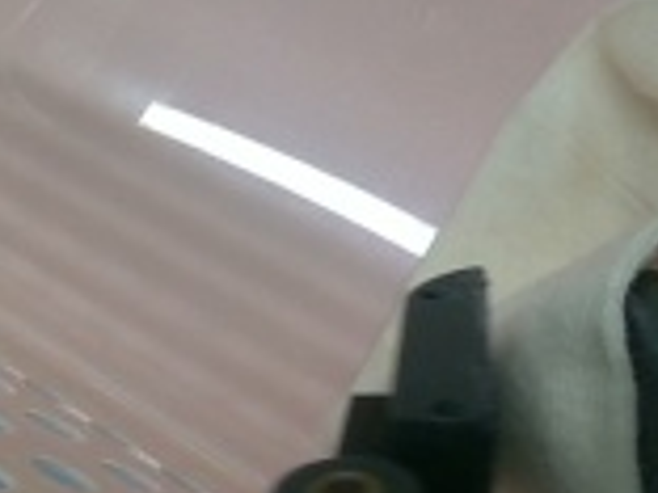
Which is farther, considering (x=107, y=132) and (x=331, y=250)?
(x=107, y=132)

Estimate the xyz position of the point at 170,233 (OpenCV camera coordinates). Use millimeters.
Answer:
(-30, -2, 191)

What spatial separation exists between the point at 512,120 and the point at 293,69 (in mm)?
49

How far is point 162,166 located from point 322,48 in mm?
41

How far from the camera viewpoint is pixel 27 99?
212 millimetres

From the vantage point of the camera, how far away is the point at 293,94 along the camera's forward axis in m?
0.192

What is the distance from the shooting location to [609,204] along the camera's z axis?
0.157 m

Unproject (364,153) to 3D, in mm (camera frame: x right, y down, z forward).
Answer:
(8, -18, 183)

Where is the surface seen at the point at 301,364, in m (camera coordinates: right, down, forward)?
(-0.004, 0.022, 0.173)

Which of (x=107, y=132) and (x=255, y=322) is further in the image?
(x=107, y=132)

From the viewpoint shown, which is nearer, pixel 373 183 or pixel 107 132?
pixel 373 183

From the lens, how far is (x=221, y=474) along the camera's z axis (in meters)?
0.171

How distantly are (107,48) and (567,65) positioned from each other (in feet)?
0.331

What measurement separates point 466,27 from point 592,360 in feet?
0.361

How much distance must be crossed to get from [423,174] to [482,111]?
0.056ft

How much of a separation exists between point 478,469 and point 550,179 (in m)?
0.097

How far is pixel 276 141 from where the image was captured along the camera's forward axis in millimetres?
190

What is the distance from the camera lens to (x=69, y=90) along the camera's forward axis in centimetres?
21.0

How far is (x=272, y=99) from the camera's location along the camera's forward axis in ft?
0.634

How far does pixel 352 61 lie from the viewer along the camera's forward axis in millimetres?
190

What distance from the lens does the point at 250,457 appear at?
171 millimetres
